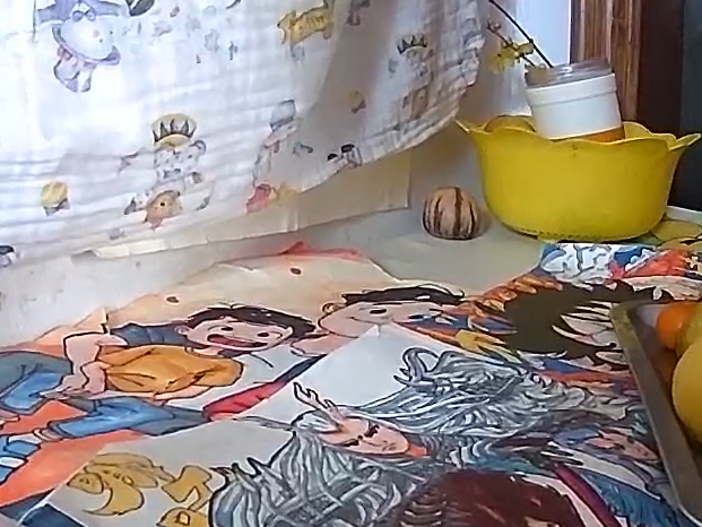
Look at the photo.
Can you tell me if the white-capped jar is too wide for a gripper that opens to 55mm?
yes
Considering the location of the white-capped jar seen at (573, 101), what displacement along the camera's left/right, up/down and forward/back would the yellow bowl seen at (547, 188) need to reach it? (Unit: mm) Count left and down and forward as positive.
[-24, -78, -6]
